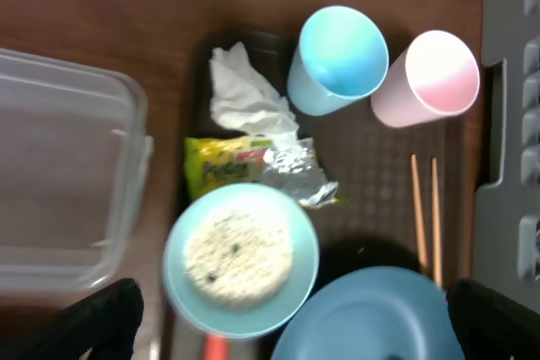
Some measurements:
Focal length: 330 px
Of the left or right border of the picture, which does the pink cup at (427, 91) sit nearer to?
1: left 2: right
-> 2
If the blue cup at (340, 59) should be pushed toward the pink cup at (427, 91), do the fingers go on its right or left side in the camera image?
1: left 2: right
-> 1
